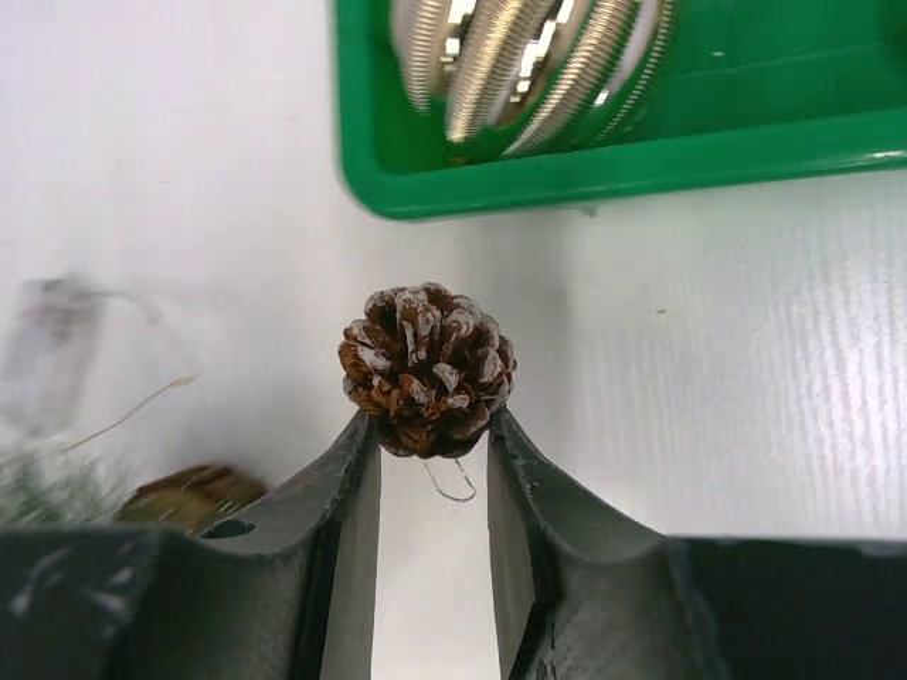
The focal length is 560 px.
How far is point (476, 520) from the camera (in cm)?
21.5
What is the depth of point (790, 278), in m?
0.170
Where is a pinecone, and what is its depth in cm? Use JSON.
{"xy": [430, 364], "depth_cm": 13.1}
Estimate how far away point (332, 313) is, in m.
0.234
